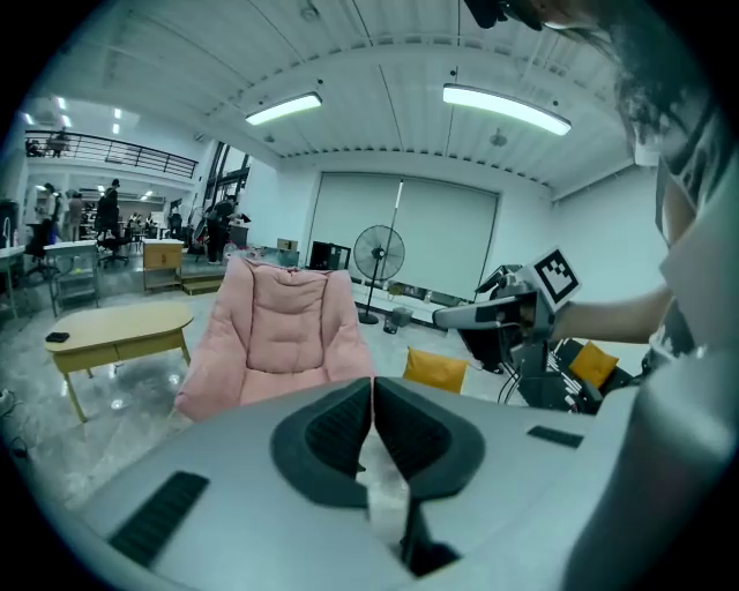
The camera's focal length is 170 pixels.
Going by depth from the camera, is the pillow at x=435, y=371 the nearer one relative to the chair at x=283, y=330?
no
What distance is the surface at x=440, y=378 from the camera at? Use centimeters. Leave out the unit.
92.1
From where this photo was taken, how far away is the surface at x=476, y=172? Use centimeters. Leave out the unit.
225.8
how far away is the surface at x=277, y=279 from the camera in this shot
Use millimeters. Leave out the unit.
796
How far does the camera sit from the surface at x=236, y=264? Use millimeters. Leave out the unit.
689
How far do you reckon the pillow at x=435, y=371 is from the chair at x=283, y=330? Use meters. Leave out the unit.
0.873
